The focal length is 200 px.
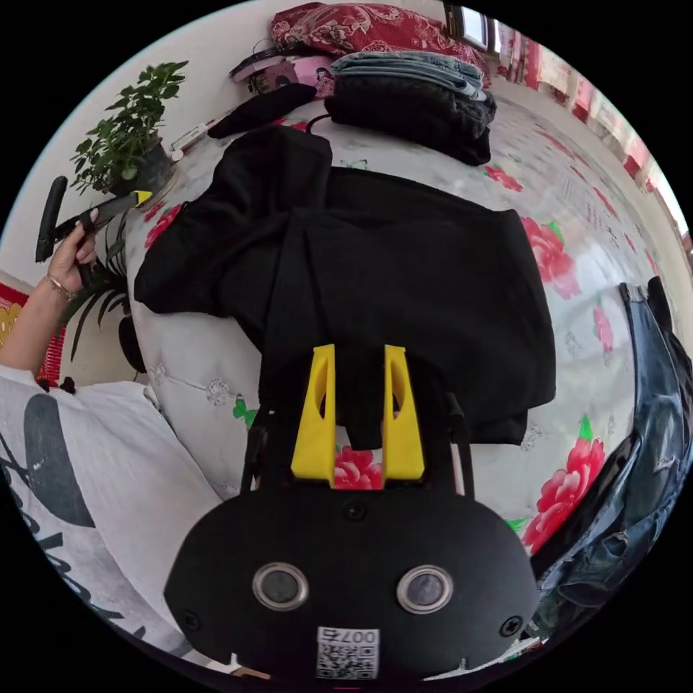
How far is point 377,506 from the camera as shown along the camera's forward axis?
0.04 metres

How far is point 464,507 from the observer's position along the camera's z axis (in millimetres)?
41

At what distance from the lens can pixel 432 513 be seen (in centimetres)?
4.1

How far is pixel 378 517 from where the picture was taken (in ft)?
0.14

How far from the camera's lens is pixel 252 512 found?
4.3 cm

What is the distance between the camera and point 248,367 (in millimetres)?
237
